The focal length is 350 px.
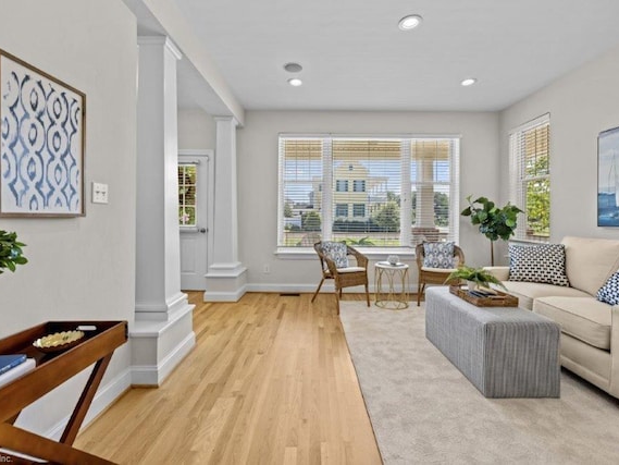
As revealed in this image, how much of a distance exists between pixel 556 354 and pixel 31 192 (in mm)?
2931

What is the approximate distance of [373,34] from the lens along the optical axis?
9.97 ft

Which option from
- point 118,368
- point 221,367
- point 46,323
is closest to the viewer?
point 46,323

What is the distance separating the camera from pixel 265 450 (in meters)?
1.72

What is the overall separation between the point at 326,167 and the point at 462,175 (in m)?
2.08

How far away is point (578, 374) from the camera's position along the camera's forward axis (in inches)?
90.5

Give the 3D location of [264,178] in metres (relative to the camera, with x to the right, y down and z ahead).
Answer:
(-0.67, -0.83, 5.29)

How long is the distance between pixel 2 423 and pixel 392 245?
16.0 ft

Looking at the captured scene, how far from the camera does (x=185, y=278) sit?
5429 mm

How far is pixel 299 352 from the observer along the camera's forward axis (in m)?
2.97

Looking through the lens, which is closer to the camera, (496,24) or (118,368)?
(118,368)

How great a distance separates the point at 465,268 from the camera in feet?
8.91

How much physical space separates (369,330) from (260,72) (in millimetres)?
3014

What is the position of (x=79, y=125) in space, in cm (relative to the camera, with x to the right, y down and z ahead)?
(-116, -54, 180)

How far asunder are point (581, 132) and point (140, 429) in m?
4.65

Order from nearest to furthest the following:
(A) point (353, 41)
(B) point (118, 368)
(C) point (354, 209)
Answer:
(B) point (118, 368) < (A) point (353, 41) < (C) point (354, 209)

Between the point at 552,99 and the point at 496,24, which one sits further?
the point at 552,99

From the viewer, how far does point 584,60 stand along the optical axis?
344cm

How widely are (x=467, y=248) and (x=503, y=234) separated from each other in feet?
2.70

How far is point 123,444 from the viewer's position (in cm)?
176

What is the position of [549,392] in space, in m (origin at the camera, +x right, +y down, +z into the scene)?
(1.52, 1.01, 2.14)

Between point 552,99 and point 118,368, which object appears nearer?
point 118,368

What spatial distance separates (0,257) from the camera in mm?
1015
